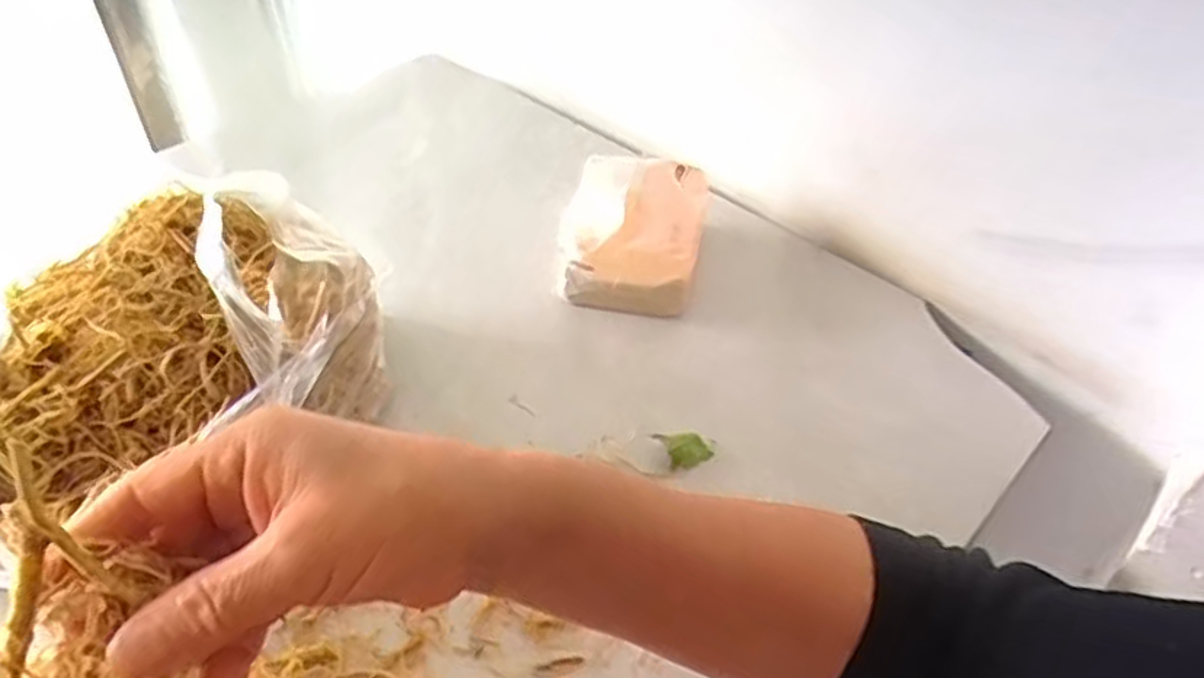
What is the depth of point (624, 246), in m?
0.582
